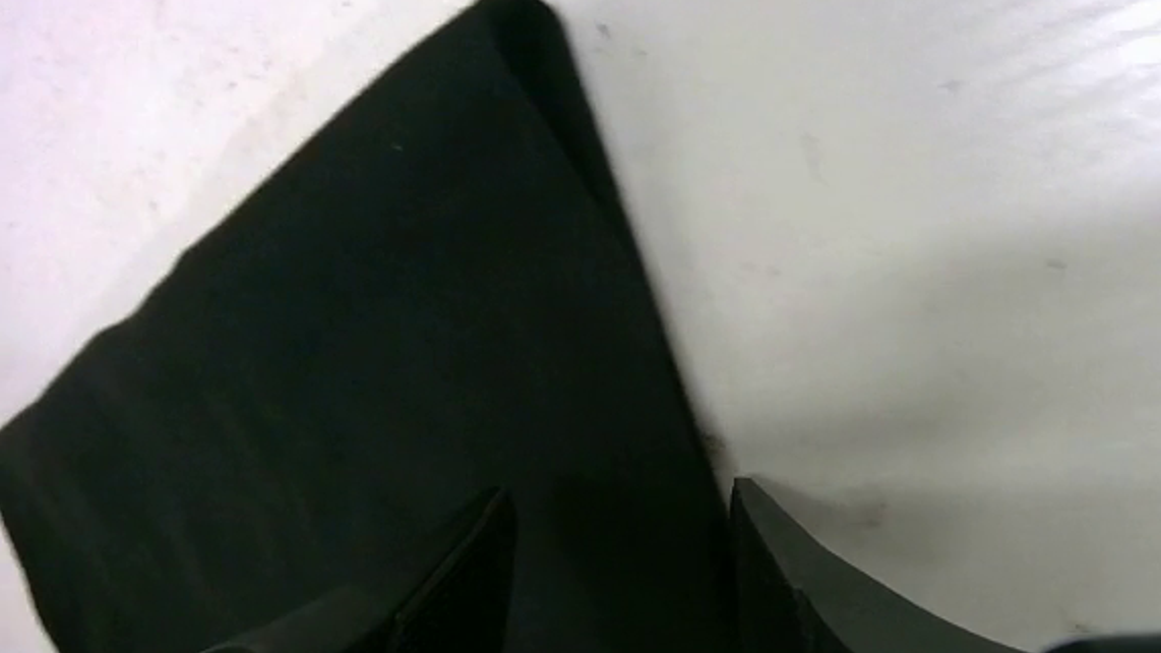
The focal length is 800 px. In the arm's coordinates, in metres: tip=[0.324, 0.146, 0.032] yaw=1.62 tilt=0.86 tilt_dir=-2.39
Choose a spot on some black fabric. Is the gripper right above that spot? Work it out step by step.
Black fabric: at (415, 326)
Going straight down, the gripper lands at: (661, 479)
Gap right in the image ≈ -0.068 m
Gap up in the image ≈ 0.025 m
Image right, in the arm's axes = (cos(yaw), sin(yaw)) = (cos(1.62), sin(1.62)) = (-0.049, 0.999)
Image up, in the arm's axes = (-sin(yaw), cos(yaw)) = (-0.999, -0.049)
Move = gap right · image right + gap up · image up = -0.068 · (-0.049, 0.999) + 0.025 · (-0.999, -0.049) = (-0.022, -0.069) m
Target = tip + move = (0.324, 0.146) + (-0.022, -0.069) = (0.302, 0.077) m
Distance to move = √((-0.022)² + (-0.069)²) = 0.072 m
Lined up (within 0.02 m)? 0.072 ≥ 0.02, so no
